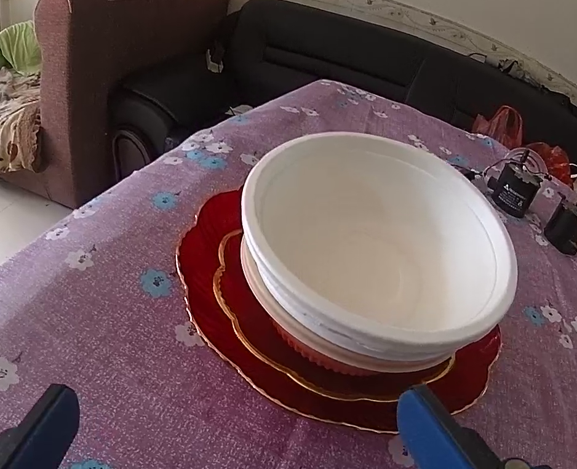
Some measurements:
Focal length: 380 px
<question>which of the spot at <302, 53> and the spot at <294, 394> does the camera see from farther away</question>
<answer>the spot at <302, 53></answer>
<question>How far is the spot at <554, 318> away from the spot at <302, 53> (cm)?</question>
<answer>approx. 144.5 cm</answer>
<question>What is the true 3D distance from the spot at <187, 386> to the spot at <294, 394> (cm)?</question>
<answer>approx. 6.3 cm</answer>
<question>How far away does the spot at <187, 386> sit from the point where this was shot (cm)?</question>
<answer>approx. 18.3 cm</answer>
<question>In three-dimensional space, how far apart are the spot at <168, 44> and the spot at <457, 307> (cm)?</question>
<answer>approx. 151.4 cm</answer>
